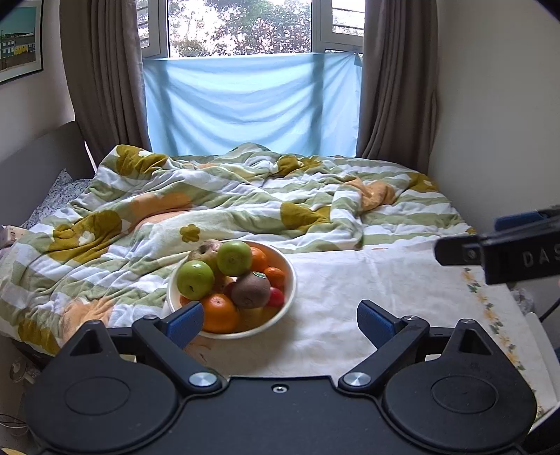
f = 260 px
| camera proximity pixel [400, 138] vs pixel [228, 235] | Pixel [228, 235]. |
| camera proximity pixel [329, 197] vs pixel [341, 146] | Pixel [329, 197]. |
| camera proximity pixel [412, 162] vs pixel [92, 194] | Pixel [92, 194]. |
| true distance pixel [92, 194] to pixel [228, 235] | 0.639 meters. |
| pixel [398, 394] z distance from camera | 0.050 meters. |
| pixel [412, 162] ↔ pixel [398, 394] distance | 1.663 meters. |
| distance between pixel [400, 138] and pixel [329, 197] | 0.791 meters. |
